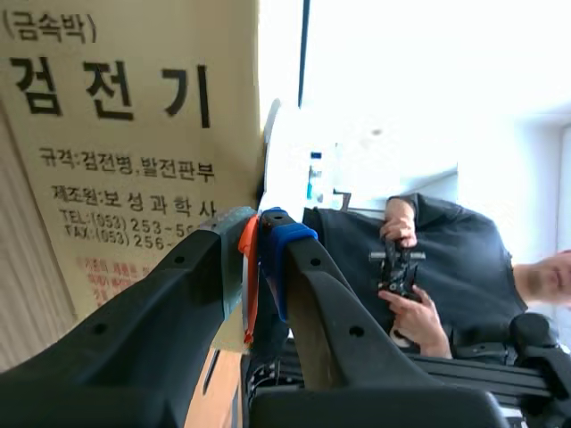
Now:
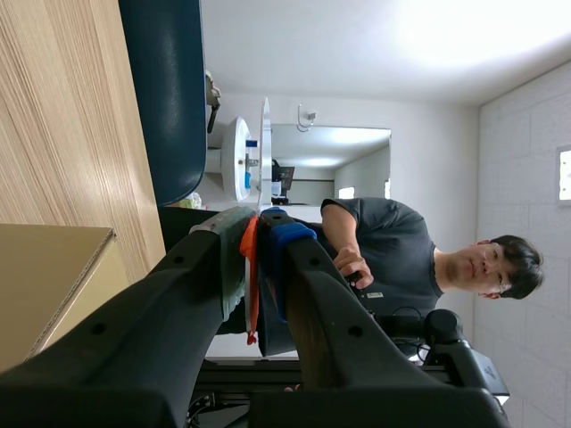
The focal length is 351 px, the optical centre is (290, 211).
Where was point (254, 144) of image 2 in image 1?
[318, 155]
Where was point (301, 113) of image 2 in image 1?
[366, 129]
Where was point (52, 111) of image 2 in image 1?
out of view
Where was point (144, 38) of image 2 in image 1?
out of view
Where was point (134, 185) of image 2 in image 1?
hidden
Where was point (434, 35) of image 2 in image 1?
[517, 44]
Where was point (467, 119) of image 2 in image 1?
[548, 142]
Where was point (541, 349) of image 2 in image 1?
out of view
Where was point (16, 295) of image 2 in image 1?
out of view
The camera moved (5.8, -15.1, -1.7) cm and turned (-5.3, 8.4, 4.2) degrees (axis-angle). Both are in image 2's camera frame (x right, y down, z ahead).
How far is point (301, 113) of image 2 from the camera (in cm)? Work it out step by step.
Same point in image 1: (366, 129)
Lens distortion: small
With the camera's turn undone = (366, 129) rotated by (5.3, -8.4, -4.2) degrees = (307, 92)
Shift in y = 92 - 113 = -21 px
Pixels from centre = 92 - 211 = -119 px
Depth = (focal length * move down - pixels from centre * move ahead) / shift = (351 * (-15.1) - (-119) * (-1.7)) / (-21) = (-5300.1 - 202.3) / (-21) = -5502.4 / (-21) = 262.0 cm
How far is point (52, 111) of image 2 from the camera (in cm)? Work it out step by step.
Same point in image 1: out of view, so can't triangulate
Depth by eye ≈ 28.1 cm
